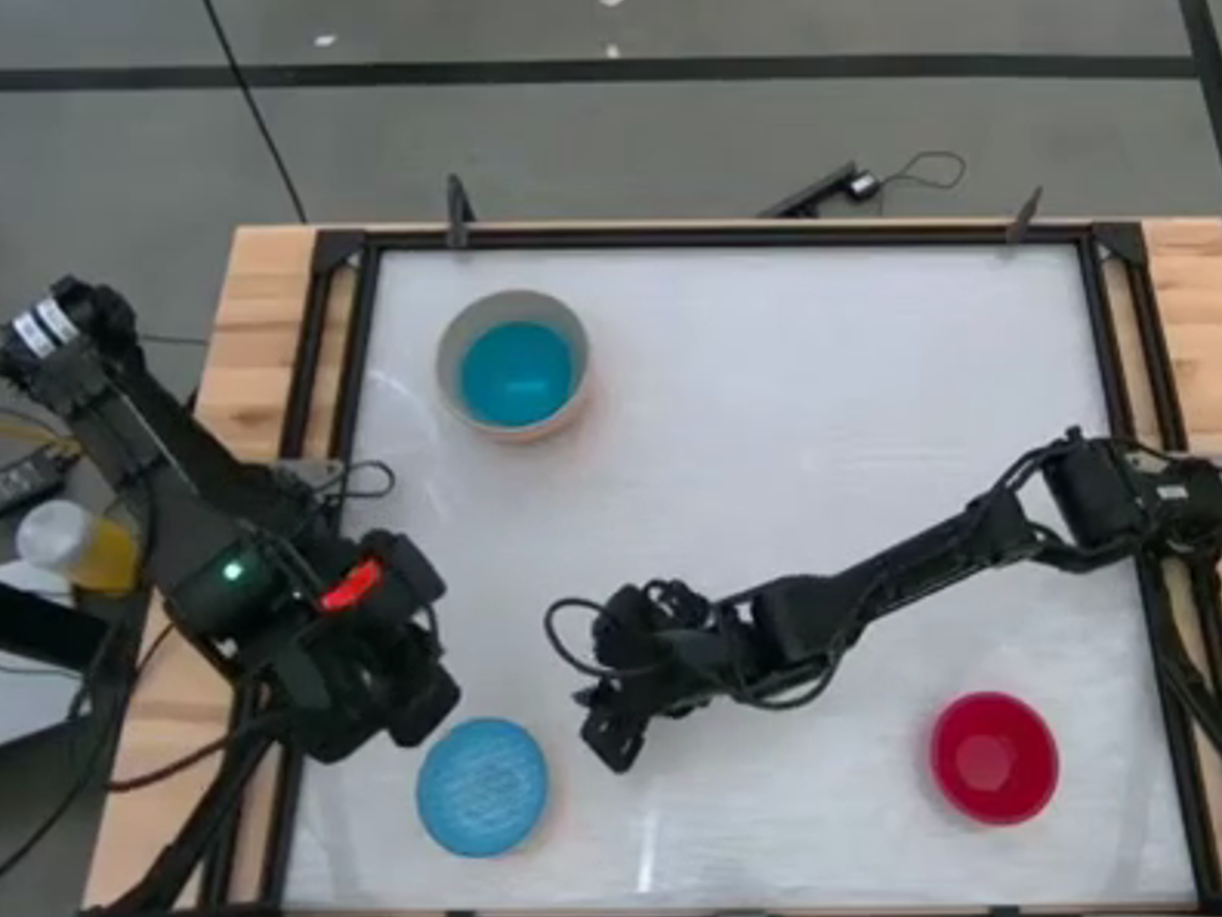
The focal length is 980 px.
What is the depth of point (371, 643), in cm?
75.0
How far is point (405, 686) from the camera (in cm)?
74.6
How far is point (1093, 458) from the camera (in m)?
0.723
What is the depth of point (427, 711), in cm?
73.5
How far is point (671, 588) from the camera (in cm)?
91.6
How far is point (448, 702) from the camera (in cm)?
74.2
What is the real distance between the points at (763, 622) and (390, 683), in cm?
29.3
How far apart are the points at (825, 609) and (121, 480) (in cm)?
49.6
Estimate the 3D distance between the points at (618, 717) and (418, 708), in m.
0.167
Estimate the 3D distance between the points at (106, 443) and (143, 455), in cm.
2.5
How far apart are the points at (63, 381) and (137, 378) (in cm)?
11.4
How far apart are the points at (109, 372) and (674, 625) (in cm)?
47.2
